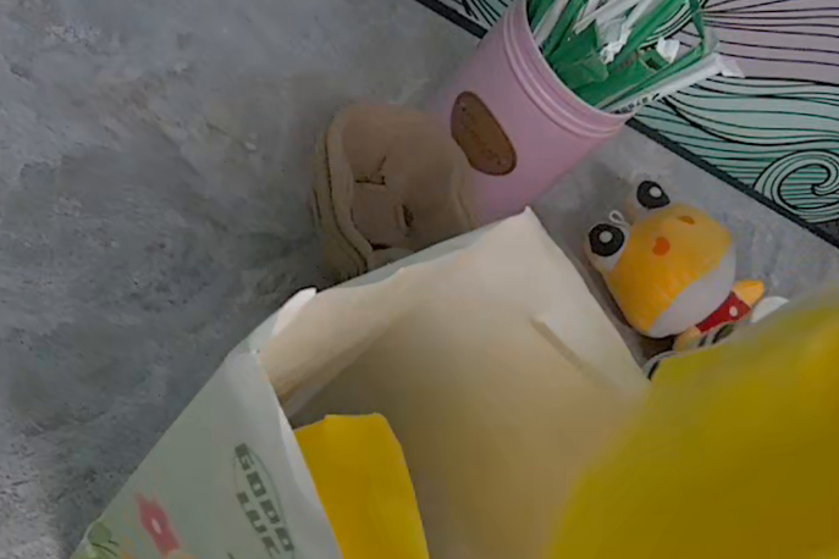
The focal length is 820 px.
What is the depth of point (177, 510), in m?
0.250
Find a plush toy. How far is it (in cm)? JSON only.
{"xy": [661, 255], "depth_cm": 64.7}
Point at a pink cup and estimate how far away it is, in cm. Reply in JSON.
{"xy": [523, 128], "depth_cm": 52.6}
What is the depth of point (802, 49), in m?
0.788
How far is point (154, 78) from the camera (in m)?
0.526
